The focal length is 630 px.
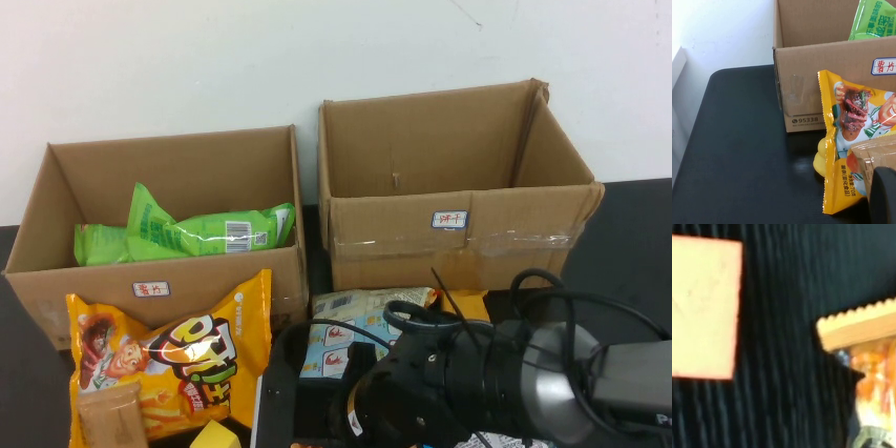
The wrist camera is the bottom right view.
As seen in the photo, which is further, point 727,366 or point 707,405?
point 707,405

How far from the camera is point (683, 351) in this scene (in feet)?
0.514

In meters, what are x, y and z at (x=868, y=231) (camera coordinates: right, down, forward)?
(0.027, -0.033, 0.203)

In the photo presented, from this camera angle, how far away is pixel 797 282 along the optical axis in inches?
7.83

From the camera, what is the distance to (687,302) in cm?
15.6

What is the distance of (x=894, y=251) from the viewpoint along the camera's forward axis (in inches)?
8.08

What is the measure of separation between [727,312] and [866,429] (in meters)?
0.060

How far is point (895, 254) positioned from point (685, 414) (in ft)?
0.276

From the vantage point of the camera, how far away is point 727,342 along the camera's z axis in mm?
158

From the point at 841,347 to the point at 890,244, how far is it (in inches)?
1.57

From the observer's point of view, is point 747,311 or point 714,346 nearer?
point 714,346

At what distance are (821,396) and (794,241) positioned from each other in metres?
0.050

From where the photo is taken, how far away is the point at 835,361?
20.3 centimetres

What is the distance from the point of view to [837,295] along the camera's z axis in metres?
0.202

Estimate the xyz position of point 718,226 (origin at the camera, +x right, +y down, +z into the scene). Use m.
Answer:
(-0.020, -0.033, 0.193)

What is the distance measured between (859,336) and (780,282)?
3.0cm

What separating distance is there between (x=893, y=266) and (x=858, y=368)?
0.039m

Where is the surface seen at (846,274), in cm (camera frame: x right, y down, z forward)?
(2.0, -2.0, 20.2)

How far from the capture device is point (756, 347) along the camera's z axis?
197 mm

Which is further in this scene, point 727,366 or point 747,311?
point 747,311

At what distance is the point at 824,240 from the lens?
0.656 ft
